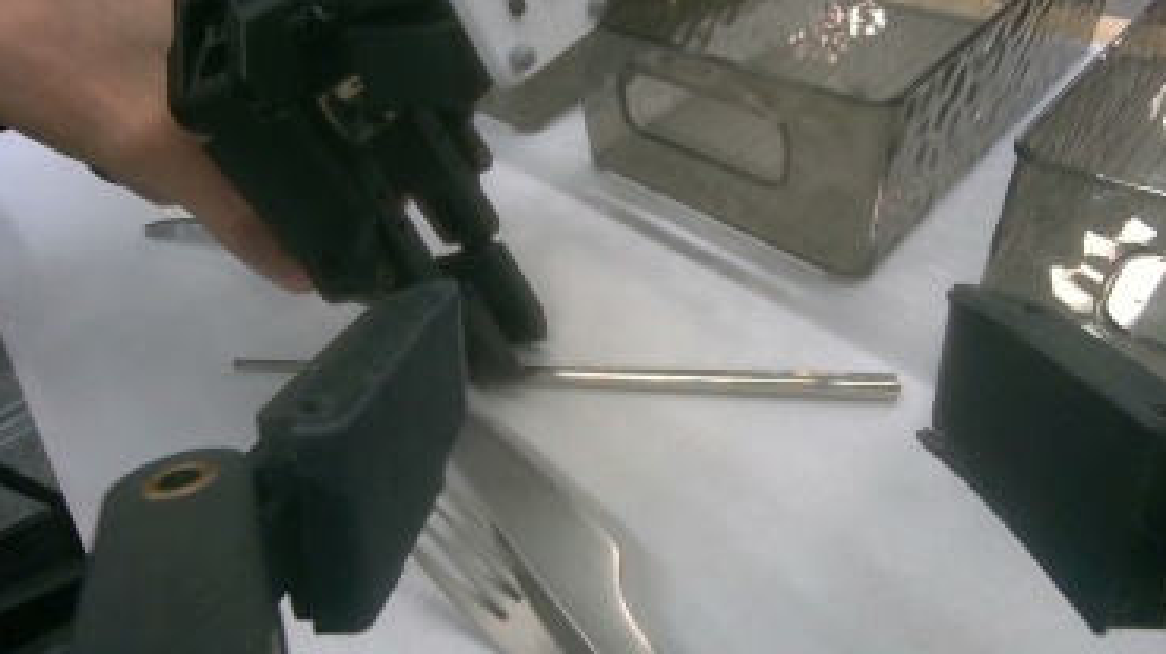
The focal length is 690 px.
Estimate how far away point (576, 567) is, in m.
0.188
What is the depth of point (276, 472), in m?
0.066
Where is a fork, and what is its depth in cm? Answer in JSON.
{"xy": [462, 551], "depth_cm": 19.6}
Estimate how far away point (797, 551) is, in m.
0.188
